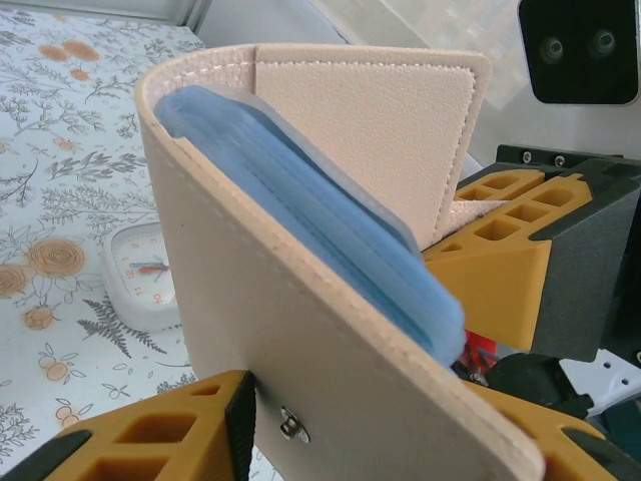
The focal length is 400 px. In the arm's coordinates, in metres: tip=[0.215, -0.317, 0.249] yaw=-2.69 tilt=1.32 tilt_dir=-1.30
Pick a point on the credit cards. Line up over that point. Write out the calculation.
Credit cards: pixel (321, 230)
Going straight down, the gripper lands at: (324, 387)
Offset right in the image ≈ -0.022 m
Offset up in the image ≈ 0.012 m
Image right, in the arm's axes = (cos(yaw), sin(yaw)) = (cos(-2.69), sin(-2.69)) = (-0.900, -0.436)
Image up, in the arm's axes = (-sin(yaw), cos(yaw)) = (0.436, -0.900)
Move = offset right · image right + offset up · image up = -0.022 · (-0.900, -0.436) + 0.012 · (0.436, -0.900) = (0.025, -0.001) m
Goal = tip + move = (0.215, -0.317) + (0.025, -0.001) = (0.240, -0.318) m
Length of the move = √(0.025² + (-0.001)²) = 0.025 m
Lined up already (within 0.02 m)? 0.025 ≥ 0.02, so no
